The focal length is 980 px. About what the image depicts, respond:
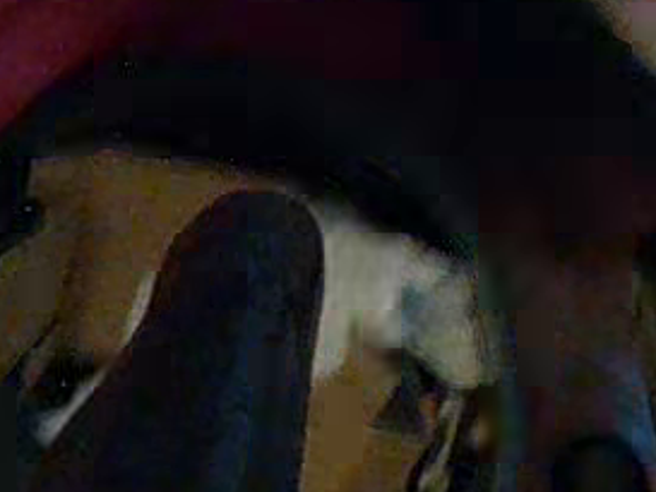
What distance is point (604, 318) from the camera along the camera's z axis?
1.916 feet

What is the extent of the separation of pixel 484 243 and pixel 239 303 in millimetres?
284

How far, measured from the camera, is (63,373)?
46.1 centimetres

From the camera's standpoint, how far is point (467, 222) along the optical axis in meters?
0.361

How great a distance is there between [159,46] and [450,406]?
0.605 feet

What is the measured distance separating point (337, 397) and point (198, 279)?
0.309 meters

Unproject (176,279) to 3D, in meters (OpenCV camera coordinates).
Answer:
(-0.013, 0.003, 0.085)

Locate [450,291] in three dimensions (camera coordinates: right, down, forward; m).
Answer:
(0.046, 0.017, 0.363)

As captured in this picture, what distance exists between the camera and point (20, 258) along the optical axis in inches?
15.90

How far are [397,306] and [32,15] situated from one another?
166 millimetres

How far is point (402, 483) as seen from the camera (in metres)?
0.384

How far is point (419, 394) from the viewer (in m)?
0.372

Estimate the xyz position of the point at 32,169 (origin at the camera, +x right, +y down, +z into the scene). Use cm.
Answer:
(-11.2, -3.0, 37.7)

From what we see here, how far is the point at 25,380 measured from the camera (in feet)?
1.480

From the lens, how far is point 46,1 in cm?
31.5

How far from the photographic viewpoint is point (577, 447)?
57.8 cm
